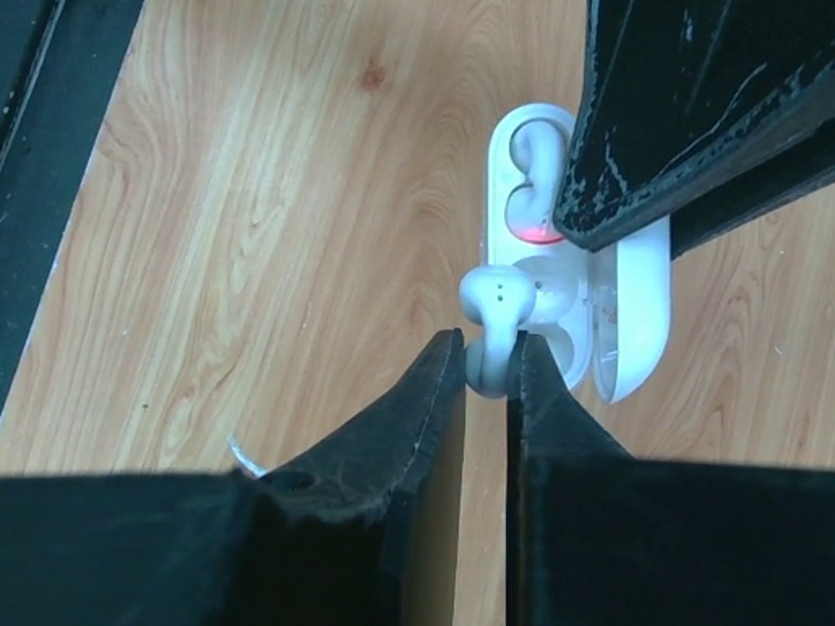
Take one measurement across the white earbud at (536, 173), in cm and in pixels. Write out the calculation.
Real size ~ 2.8 cm
Endpoints: (533, 242), (540, 120)
Apparent size = sqrt((540 - 533)**2 + (242 - 120)**2) = 122 px
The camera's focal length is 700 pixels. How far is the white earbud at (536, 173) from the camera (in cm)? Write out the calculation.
Distance = focal length * real size / apparent size = 700 * 2.8 / 122 = 16.1 cm
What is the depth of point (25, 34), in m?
0.325
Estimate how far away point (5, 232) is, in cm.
32.1
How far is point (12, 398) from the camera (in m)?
0.317
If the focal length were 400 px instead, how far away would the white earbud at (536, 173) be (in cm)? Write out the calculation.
Distance = focal length * real size / apparent size = 400 * 2.8 / 122 = 9.2 cm
